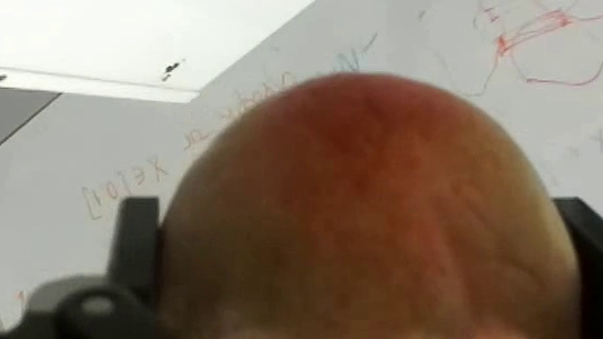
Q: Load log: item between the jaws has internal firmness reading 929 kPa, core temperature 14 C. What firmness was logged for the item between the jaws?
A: 929 kPa
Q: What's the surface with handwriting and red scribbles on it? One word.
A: Whiteboard
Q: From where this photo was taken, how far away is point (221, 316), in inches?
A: ~5.2 in
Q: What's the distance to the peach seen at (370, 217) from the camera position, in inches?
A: ~5.3 in
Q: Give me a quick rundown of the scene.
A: A round, red and yellowish fruit fills the lower middle of the view, with black gripper parts on either side of it. Behind it is a white surface with handwriting and scribbles, and a white panel with dark marks juts in at the top left.
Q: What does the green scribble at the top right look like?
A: It's red, not green.
